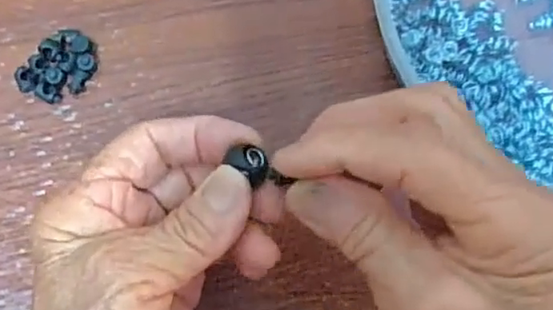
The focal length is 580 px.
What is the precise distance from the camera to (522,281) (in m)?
0.171

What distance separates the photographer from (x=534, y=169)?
0.299 m

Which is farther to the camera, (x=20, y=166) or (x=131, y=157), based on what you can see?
(x=20, y=166)

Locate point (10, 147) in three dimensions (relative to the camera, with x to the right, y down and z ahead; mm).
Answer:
(-131, -3, 274)

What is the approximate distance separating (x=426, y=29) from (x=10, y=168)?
0.223 meters

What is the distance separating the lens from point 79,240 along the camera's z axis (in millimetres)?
190

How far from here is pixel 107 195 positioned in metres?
0.197

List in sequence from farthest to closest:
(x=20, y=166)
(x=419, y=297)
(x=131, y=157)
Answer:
1. (x=20, y=166)
2. (x=131, y=157)
3. (x=419, y=297)

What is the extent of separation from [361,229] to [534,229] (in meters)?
0.050

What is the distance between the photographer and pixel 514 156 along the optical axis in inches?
11.59

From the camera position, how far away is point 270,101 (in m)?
0.296

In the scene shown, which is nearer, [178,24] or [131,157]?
[131,157]

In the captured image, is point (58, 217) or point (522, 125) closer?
point (58, 217)

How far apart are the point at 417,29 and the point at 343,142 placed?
0.149m

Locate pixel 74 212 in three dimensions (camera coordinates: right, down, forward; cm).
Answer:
(-6.9, 2.0, 19.2)

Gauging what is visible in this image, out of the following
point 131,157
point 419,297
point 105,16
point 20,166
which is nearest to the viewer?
point 419,297

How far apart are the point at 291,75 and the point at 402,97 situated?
0.105 meters

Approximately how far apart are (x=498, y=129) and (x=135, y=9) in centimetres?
19.5

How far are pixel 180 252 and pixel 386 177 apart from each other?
0.229ft

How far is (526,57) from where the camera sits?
333 mm

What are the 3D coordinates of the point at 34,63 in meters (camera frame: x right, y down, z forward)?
(-0.119, -0.045, 0.270)

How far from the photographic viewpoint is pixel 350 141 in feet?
0.596

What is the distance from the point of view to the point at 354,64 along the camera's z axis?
30.6cm
